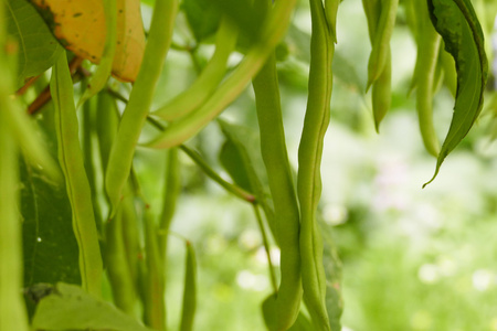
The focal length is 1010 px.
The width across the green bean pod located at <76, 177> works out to 1.2 cm.
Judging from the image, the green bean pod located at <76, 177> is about 14.4 cm long.
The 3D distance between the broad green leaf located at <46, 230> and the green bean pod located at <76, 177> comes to 14.5 cm.
